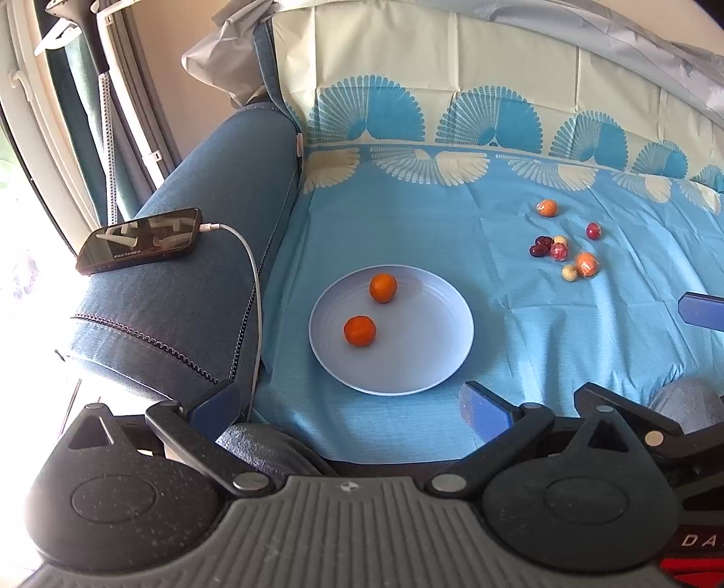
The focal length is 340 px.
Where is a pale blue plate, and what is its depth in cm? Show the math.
Pixel: (426, 329)
Opposite edges: (308, 330), (473, 330)
Apparent size = 473 - 308 = 165 px
Physical size ≈ 20.0 cm
Depth = focal length × physical size / apparent size = 340 × 20.0 / 165 = 41.2 cm
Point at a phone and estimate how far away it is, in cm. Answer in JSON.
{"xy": [157, 237], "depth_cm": 32.8}
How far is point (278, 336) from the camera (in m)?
0.408
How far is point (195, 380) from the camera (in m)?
0.285
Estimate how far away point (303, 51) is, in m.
0.590
